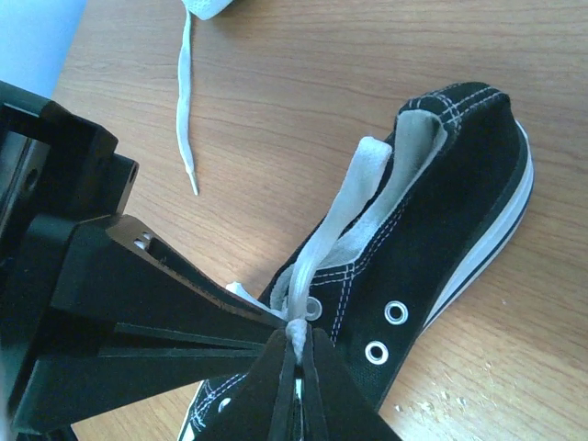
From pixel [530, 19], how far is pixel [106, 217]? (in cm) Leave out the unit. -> 19.4
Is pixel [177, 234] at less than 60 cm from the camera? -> yep
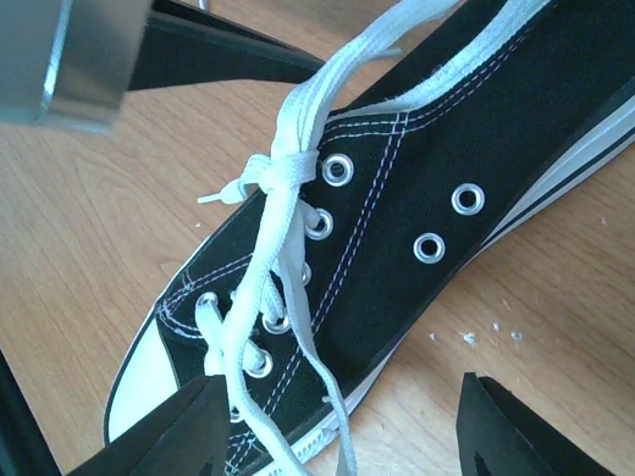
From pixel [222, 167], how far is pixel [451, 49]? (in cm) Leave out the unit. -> 12.6
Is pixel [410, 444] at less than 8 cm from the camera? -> nope
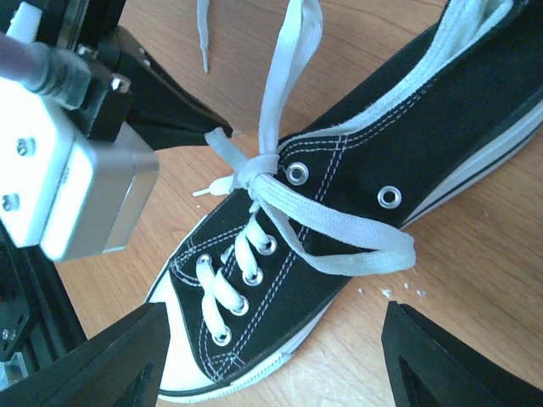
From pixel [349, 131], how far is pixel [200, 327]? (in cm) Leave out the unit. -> 11.4
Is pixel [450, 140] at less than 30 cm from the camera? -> yep
